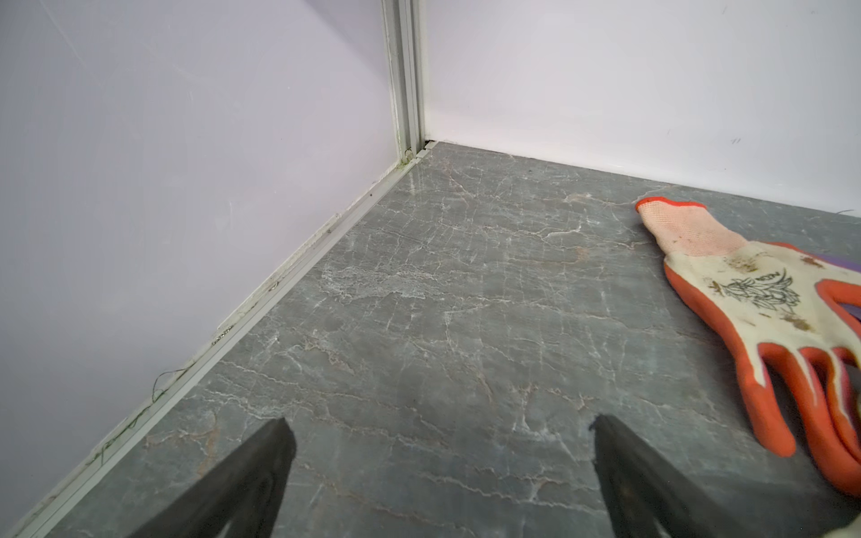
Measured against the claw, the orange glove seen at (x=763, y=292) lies right.
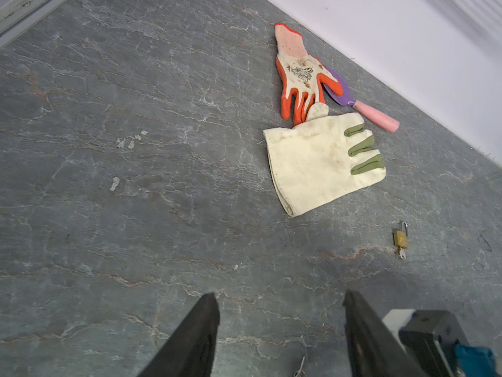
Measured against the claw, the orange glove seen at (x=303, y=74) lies right.
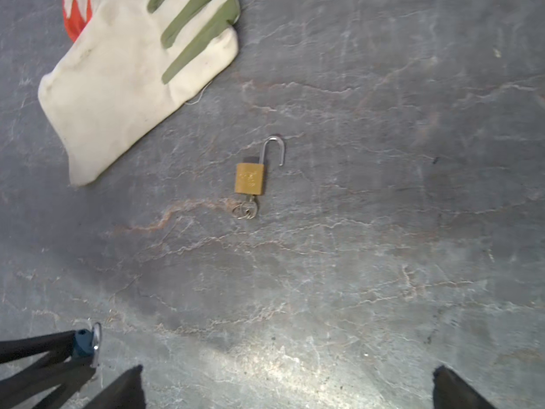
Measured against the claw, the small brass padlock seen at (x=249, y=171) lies left.
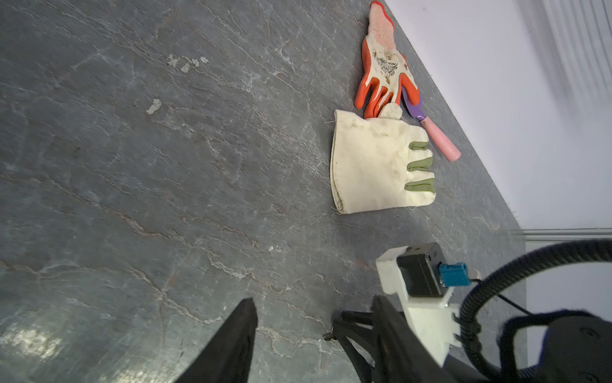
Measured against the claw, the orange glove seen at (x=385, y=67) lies right.
